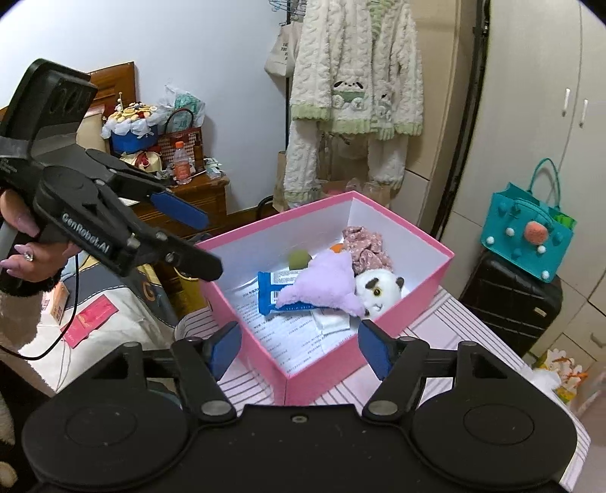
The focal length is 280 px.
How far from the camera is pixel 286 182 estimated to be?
1057mm

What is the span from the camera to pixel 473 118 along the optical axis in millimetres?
792

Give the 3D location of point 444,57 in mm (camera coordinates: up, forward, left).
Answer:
(833, 795, -589)

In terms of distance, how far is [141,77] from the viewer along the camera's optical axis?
91.1cm

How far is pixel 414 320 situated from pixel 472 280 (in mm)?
600

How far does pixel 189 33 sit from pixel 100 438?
4.773ft

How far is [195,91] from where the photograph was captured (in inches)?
43.55

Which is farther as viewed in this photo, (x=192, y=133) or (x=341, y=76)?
(x=192, y=133)

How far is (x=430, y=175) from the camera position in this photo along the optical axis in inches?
44.69

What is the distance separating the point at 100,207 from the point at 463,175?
1.109 meters

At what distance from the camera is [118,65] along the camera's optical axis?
30.85 inches

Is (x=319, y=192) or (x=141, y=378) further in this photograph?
(x=319, y=192)

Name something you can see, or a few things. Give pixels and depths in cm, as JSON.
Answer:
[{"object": "teal felt bag", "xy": [527, 235], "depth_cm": 63.1}, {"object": "pink floral cloth", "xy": [366, 243], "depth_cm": 42.7}, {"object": "pink box", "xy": [326, 360], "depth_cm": 23.5}, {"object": "green ball", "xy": [299, 259], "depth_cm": 42.8}, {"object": "black suitcase", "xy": [508, 300], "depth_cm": 73.1}, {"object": "white panda plush", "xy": [379, 290], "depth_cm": 34.4}]

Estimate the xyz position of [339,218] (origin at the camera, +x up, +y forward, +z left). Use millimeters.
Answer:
(77, 479, -71)

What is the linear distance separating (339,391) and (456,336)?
20.6cm

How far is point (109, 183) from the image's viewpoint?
162mm

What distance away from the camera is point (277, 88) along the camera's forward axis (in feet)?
4.312

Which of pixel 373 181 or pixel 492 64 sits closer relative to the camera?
pixel 492 64
